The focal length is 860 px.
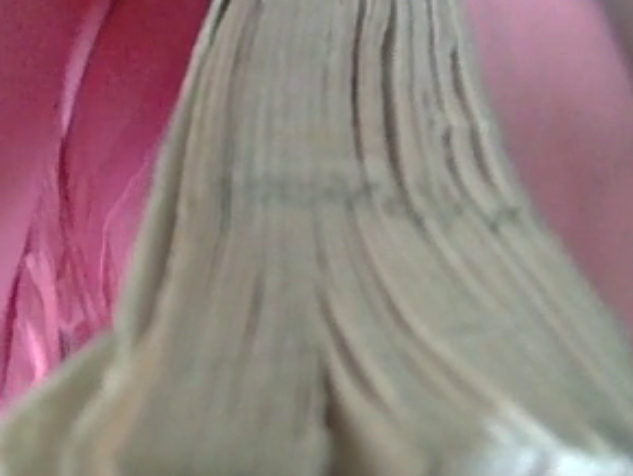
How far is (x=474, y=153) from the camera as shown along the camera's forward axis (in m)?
0.066

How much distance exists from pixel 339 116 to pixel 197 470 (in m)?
0.030

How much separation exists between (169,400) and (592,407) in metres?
0.025

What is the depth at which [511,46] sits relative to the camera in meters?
0.266

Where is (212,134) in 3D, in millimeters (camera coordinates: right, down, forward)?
(-8, -7, 63)

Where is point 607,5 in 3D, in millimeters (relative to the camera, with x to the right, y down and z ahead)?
(84, -66, 261)

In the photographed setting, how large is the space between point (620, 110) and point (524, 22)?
4.0cm

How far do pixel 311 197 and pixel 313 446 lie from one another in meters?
0.019

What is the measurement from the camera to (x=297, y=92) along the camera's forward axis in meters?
0.067

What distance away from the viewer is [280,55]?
6.9 cm

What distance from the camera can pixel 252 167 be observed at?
0.061 m

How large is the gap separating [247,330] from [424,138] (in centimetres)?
2.2

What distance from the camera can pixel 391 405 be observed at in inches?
1.94

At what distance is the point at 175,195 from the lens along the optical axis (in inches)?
2.36

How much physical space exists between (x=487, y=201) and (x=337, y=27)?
0.020 metres

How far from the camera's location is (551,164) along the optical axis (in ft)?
0.841

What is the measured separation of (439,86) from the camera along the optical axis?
0.231 ft

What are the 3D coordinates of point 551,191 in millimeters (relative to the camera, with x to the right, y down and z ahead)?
(68, -13, 256)
